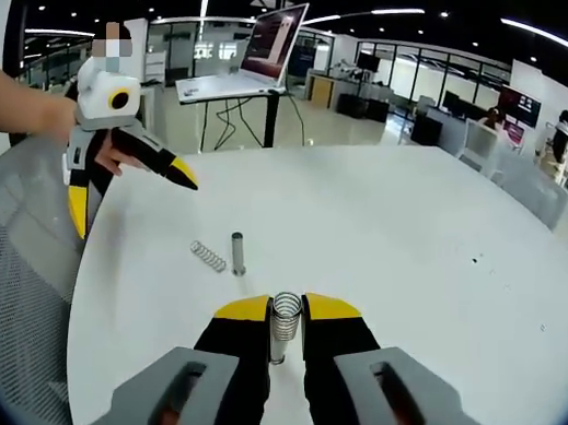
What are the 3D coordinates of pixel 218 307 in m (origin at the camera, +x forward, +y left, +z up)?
(0.221, 0.067, -0.100)

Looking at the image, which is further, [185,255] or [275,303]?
[185,255]

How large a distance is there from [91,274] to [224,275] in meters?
0.18

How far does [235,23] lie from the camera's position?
4.00 meters

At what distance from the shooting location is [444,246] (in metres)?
0.33

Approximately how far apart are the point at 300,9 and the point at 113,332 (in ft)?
2.33

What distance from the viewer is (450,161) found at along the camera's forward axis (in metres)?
0.76

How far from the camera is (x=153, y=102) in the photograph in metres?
1.66

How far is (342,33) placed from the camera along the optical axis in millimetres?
4755

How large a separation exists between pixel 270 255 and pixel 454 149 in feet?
15.29

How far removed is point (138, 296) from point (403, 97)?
619.0 centimetres

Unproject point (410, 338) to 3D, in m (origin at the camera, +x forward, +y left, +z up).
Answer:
(0.202, -0.140, -0.142)

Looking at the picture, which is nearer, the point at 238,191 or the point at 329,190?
the point at 238,191

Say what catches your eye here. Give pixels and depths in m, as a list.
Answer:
- spring (285, 313): 0.118 m

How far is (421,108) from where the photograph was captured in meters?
3.98

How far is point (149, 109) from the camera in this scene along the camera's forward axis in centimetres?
165.9

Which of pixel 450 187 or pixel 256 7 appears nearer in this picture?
pixel 450 187

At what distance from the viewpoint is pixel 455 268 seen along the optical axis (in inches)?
11.38
